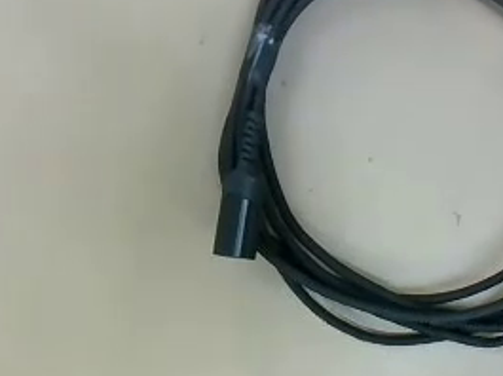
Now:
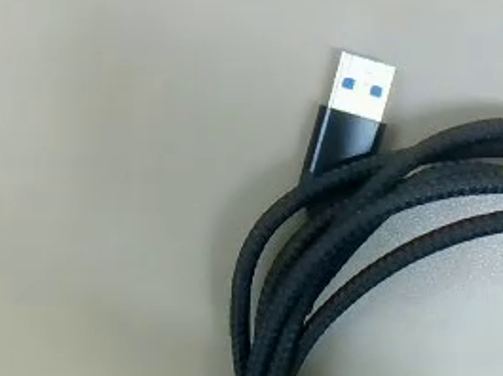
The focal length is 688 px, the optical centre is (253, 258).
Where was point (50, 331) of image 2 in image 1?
out of view
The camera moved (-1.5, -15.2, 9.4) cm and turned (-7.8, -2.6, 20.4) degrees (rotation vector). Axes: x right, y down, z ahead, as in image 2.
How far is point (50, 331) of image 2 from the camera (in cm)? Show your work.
In image 1: out of view, so can't triangulate
Depth ≈ 15.8 cm
